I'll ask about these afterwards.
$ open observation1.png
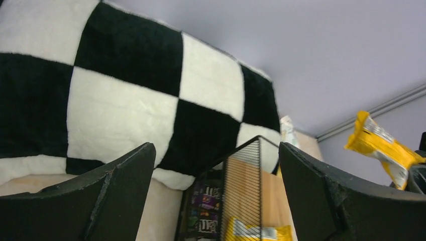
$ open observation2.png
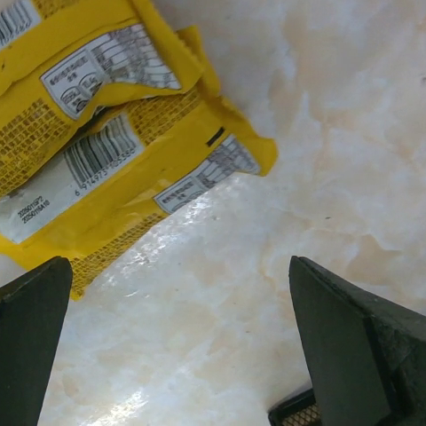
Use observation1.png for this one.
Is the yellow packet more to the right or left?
Right

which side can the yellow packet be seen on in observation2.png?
Left

